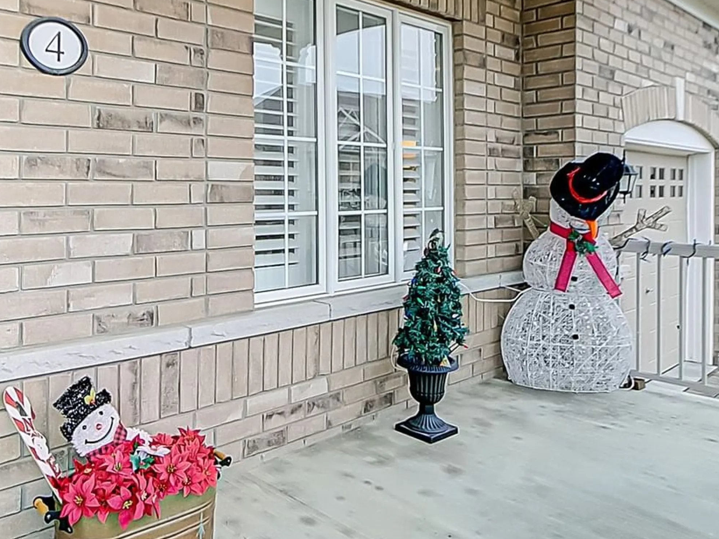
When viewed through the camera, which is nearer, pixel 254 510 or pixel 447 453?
pixel 254 510

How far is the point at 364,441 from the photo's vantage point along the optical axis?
331 cm

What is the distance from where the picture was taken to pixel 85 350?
222 centimetres

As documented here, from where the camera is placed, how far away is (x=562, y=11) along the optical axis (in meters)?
4.48

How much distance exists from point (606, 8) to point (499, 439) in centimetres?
302

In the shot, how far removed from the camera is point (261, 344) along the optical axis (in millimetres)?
2941

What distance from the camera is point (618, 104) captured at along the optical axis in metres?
4.98

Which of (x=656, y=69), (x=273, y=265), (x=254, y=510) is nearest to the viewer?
(x=254, y=510)

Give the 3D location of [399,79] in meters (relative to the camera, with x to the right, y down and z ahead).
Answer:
(0.20, -1.05, 3.81)

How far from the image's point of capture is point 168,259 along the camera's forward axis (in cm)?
253

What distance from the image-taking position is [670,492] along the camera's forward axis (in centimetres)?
299

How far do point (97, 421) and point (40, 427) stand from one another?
0.89 ft

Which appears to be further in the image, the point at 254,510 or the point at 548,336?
the point at 548,336

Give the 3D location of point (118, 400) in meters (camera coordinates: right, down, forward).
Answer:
(-0.87, 0.48, 2.36)

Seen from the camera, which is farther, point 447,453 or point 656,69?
point 656,69

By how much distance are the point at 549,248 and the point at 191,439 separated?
8.86 feet

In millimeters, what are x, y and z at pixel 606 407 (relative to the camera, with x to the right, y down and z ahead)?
(1296, 740, 4070)

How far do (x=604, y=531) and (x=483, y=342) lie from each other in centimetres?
186

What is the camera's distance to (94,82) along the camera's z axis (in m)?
2.22

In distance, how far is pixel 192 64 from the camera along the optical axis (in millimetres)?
2571

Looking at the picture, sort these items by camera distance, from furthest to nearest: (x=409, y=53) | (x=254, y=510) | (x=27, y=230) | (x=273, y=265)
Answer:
(x=409, y=53)
(x=273, y=265)
(x=254, y=510)
(x=27, y=230)

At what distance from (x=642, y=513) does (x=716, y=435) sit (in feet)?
3.76

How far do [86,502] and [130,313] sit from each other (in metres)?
0.77
